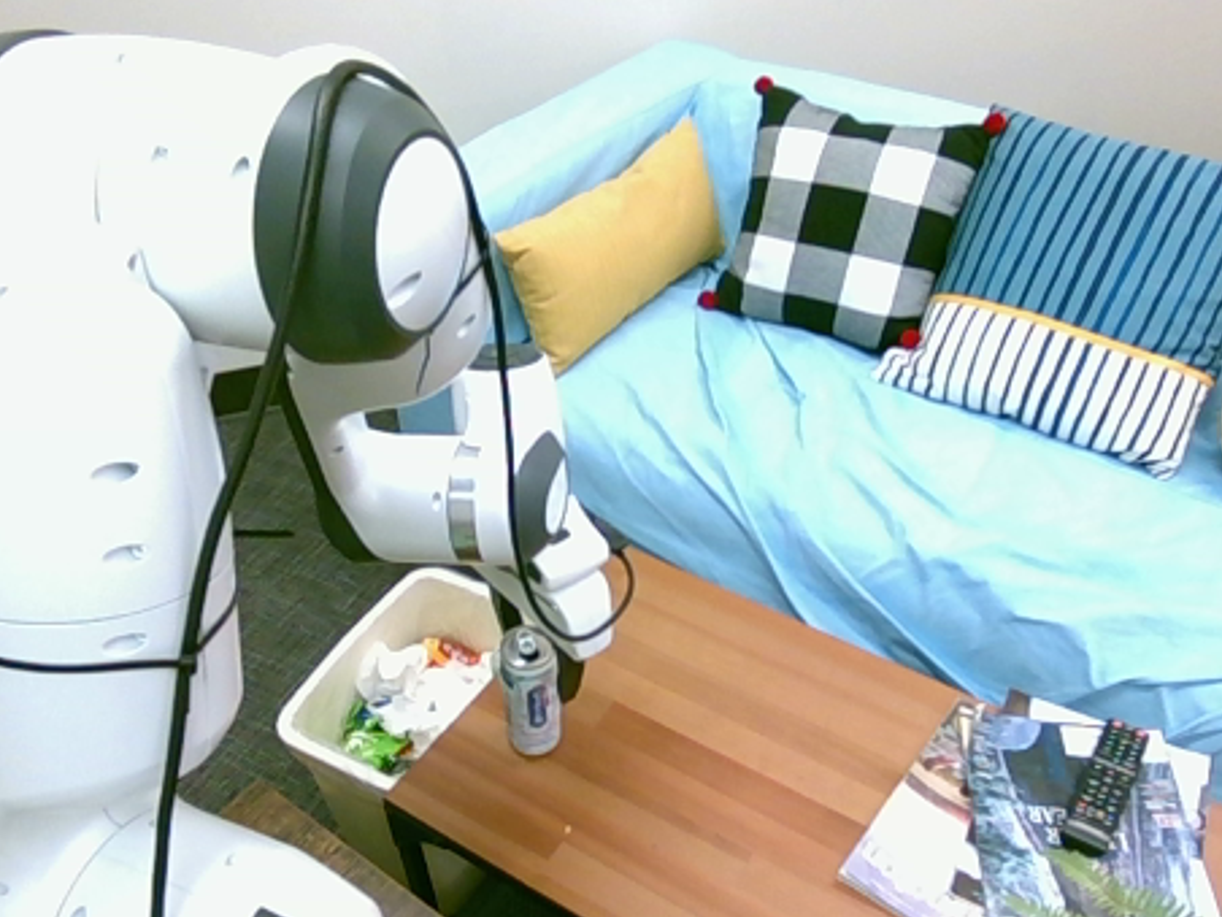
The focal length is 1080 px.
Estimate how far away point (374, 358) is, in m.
0.41
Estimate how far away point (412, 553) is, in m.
0.80
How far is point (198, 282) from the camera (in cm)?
39.5
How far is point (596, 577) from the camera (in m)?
0.90
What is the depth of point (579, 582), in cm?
89.5
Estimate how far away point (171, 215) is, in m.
0.38
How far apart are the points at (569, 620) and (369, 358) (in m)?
0.51
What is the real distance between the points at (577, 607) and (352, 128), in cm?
54.7
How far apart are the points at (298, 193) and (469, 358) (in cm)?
22.3
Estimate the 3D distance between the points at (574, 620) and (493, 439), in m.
0.18
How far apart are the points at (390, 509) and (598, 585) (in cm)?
20.1
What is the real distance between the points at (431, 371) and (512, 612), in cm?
48.1
